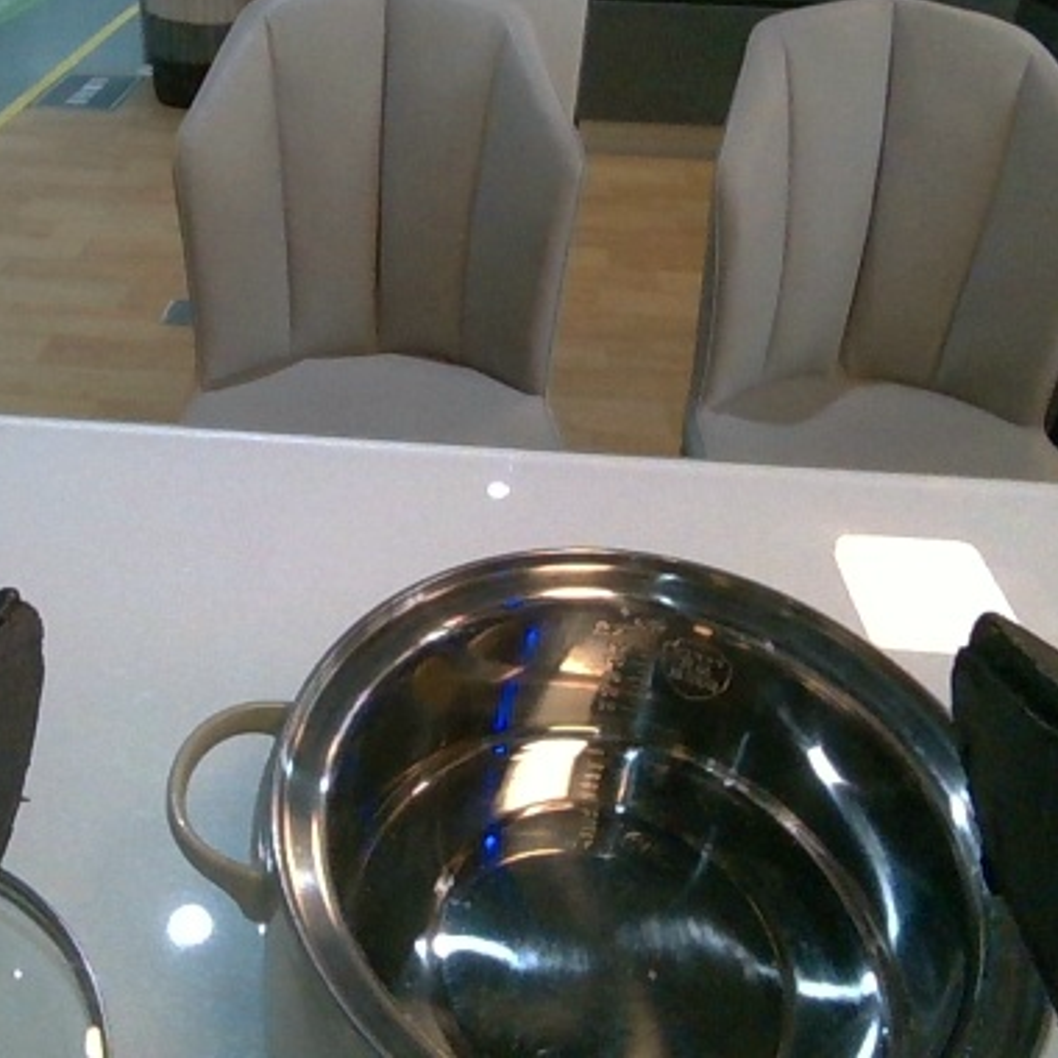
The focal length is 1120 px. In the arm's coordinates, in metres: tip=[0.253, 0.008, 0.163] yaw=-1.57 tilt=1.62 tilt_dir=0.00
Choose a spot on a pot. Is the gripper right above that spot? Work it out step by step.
Pot: at (616, 572)
Where the gripper would land: below the image
Gap right in the image ~ 0.088 m
Gap up in the image ~ 0.278 m
Image right, in the arm's axes = (cos(yaw), sin(yaw)) = (cos(-1.57), sin(-1.57)) = (0.001, -1.000)
Image up, in the arm's axes = (-sin(yaw), cos(yaw)) = (1.000, 0.001)
Move = gap right * image right + gap up * image up = 0.088 * (0.001, -1.000) + 0.278 * (1.000, 0.001) = (0.278, -0.088) m
New position = tip + move = (0.253, 0.008) + (0.278, -0.088) = (0.531, -0.080) m
Length of the move = sqrt(0.278**2 + (-0.088)**2) = 0.292 m
Lined up (within 0.02 m)? 0.292 >= 0.02, so no
